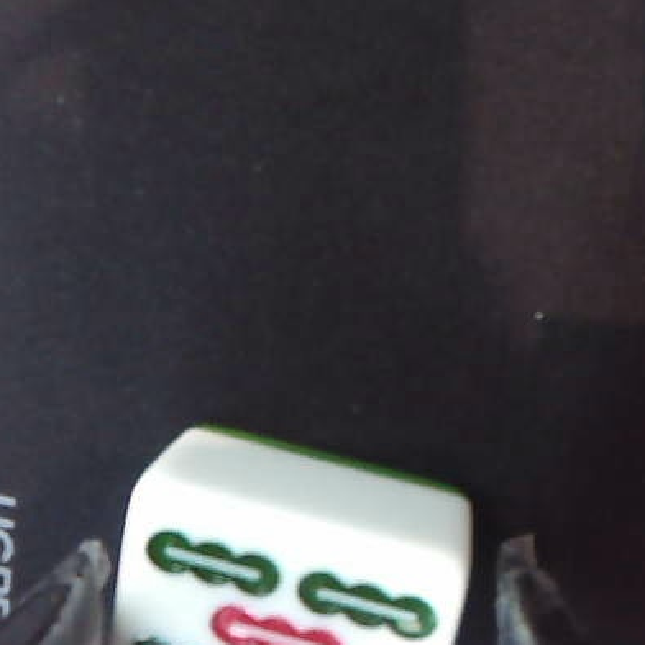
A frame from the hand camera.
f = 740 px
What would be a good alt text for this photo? A white tile with green and red markings sits on a dark surface between two gripper tips.
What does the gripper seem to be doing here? Getting ready to grasp a tile, or releasing it
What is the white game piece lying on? A dark, nearly black surface
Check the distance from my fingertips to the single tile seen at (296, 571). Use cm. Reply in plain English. From the end effector fingertips to the single tile seen at (296, 571) it is 0.4 centimeters.
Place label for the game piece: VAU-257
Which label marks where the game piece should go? VAU-257
